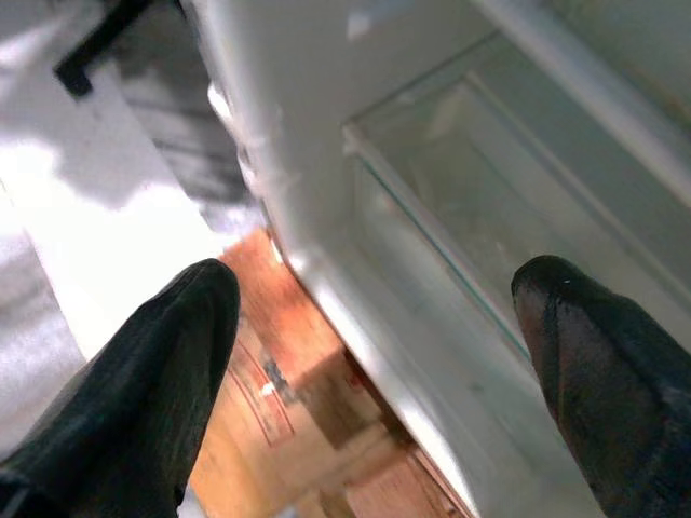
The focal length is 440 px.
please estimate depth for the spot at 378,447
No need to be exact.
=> Somewhere near 67 centimeters.
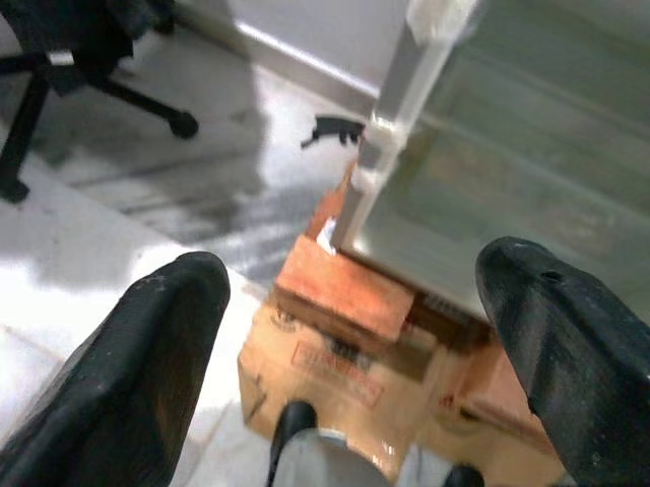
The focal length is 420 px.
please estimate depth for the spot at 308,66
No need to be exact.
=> Somewhere near 89 centimeters.
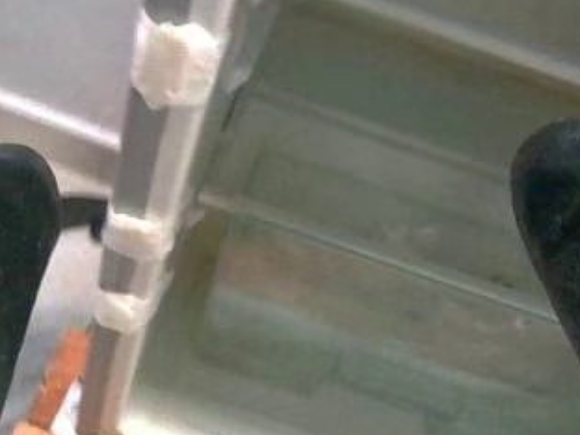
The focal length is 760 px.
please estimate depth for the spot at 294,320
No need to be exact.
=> Somewhere near 59 centimeters.
